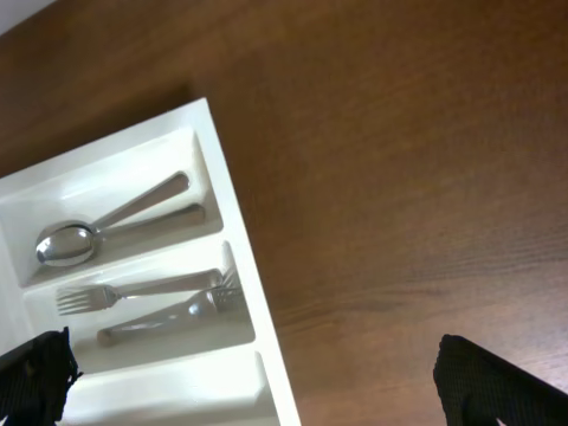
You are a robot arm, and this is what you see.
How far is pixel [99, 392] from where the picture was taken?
approx. 16.6 inches

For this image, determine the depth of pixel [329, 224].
approx. 14.5 inches

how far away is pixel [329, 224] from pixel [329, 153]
approx. 2.6 inches

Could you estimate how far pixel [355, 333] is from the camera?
approx. 14.6 inches

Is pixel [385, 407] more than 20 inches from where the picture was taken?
no

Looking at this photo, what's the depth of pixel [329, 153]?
approx. 14.3 inches

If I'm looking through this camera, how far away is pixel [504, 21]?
approx. 13.1 inches

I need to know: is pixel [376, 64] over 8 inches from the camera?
yes

